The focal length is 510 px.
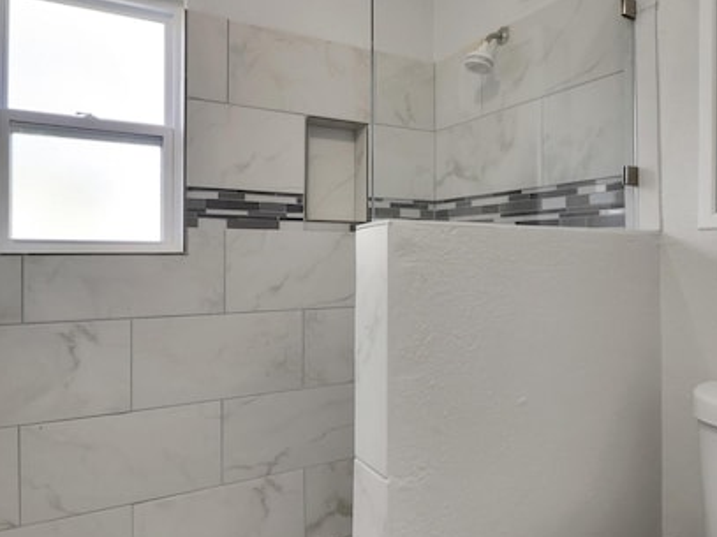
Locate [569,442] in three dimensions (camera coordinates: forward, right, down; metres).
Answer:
(1.31, 0.54, 0.45)

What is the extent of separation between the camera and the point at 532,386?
125cm

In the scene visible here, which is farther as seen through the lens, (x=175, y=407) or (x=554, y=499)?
(x=175, y=407)

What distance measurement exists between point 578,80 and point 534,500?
1.25 meters

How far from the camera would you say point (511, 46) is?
1.63m

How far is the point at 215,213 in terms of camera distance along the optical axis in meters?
1.88

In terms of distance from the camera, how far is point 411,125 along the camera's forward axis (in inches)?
59.3

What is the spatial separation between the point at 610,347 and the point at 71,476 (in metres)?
1.71

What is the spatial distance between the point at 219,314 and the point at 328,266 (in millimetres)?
476

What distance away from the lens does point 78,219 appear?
177cm

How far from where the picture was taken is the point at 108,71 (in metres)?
1.82

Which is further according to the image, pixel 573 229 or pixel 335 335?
pixel 335 335

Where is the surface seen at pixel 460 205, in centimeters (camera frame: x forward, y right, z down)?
(152, 31, -19)

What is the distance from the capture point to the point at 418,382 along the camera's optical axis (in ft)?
3.59

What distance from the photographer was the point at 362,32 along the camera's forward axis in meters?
2.13

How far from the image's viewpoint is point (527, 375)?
1.24 metres

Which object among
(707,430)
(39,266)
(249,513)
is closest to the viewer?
(707,430)

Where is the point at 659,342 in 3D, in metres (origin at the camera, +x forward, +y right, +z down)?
(1.51, 0.89, 0.22)

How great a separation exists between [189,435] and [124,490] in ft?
0.86

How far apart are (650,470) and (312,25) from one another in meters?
1.98

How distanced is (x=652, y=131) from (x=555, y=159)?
28 cm

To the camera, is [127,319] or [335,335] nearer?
[127,319]

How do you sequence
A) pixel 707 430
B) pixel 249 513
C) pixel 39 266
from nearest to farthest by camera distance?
pixel 707 430 → pixel 39 266 → pixel 249 513
